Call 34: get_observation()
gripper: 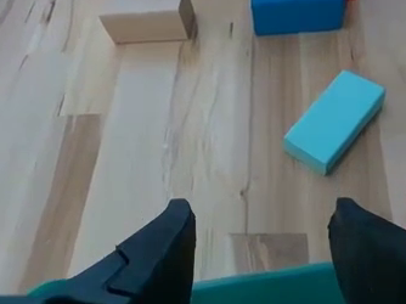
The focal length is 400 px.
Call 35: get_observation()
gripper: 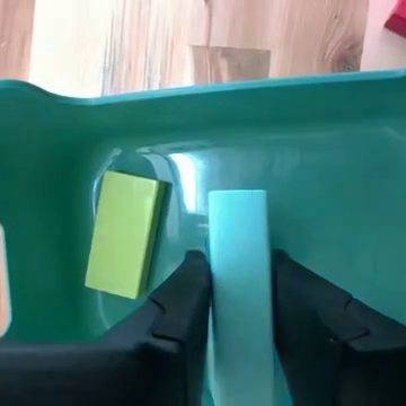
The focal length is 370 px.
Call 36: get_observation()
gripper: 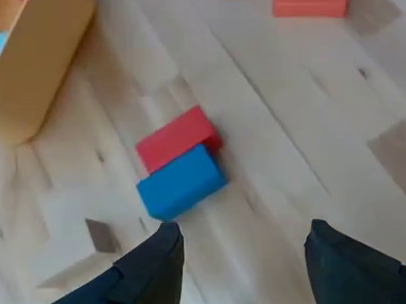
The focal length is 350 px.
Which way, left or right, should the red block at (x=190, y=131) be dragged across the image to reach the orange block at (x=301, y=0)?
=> Right
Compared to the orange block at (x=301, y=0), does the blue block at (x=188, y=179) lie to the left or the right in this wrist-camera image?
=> Left
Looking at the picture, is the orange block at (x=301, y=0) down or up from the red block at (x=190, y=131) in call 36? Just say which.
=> Up
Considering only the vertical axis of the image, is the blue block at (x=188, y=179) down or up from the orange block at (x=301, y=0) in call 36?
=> Down
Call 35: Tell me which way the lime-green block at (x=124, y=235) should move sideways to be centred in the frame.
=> Right
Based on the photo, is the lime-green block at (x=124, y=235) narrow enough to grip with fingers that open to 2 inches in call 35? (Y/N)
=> Y
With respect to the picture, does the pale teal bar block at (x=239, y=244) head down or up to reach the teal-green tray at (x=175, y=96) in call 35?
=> Up
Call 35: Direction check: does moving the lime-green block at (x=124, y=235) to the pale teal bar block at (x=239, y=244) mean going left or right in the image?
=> Right
